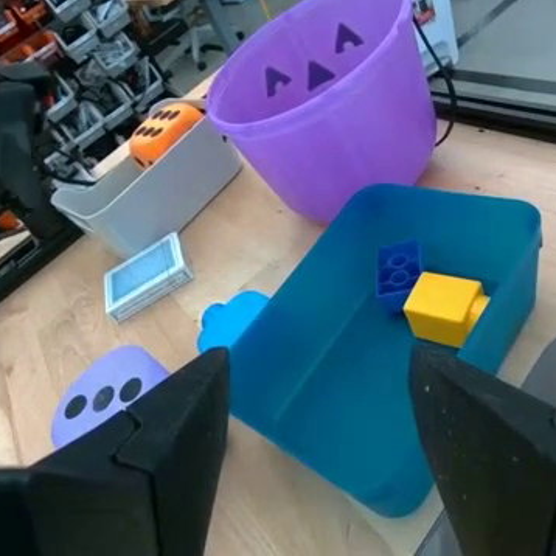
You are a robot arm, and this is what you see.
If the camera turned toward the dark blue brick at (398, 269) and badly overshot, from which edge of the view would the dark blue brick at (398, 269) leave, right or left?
left
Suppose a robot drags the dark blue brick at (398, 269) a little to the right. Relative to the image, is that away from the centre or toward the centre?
away from the centre
